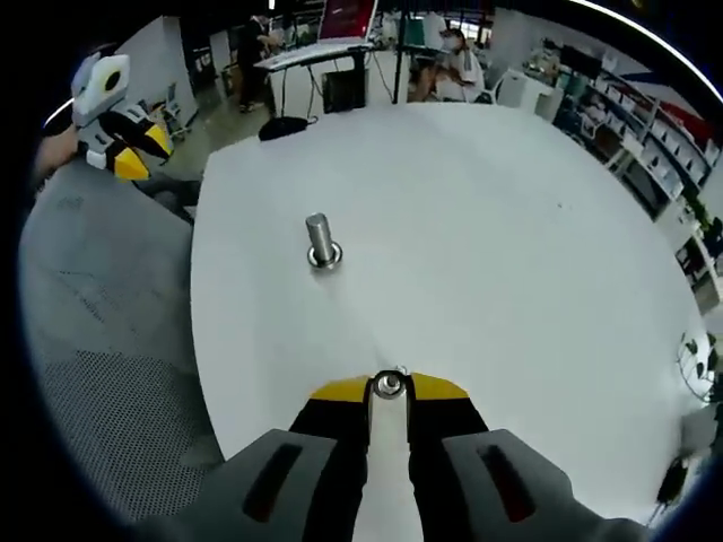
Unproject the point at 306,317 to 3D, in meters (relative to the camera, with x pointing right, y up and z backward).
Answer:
(-0.069, -0.045, -0.225)

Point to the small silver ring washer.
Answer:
(389, 385)

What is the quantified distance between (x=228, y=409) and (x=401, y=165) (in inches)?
16.11

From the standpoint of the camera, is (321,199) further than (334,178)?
No

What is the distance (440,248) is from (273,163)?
32.8 cm

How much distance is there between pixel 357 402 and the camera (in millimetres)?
81

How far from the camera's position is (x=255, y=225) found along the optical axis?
0.951ft

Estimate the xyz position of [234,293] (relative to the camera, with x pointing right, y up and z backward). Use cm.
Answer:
(-16.2, -2.4, -23.6)

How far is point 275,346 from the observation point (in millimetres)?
208

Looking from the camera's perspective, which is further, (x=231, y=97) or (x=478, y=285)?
(x=231, y=97)

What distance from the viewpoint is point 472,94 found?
163.4 cm

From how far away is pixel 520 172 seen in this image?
386mm

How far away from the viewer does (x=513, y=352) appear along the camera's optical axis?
0.21 m

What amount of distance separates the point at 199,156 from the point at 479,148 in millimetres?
2741

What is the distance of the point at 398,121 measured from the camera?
1.547 ft

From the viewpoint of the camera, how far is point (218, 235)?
28.1 centimetres

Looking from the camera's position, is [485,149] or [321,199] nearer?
[321,199]

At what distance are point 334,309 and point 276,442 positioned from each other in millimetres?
181
